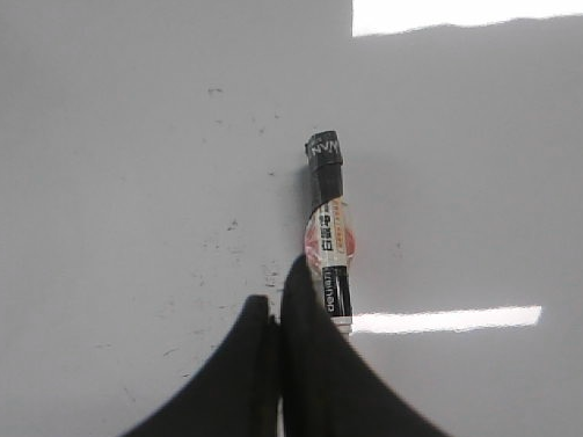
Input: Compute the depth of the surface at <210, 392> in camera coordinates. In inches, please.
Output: Somewhere near 3.2 in.
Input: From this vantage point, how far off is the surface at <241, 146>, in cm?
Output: Estimated at 36.3 cm.
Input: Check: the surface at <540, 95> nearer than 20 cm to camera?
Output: No.
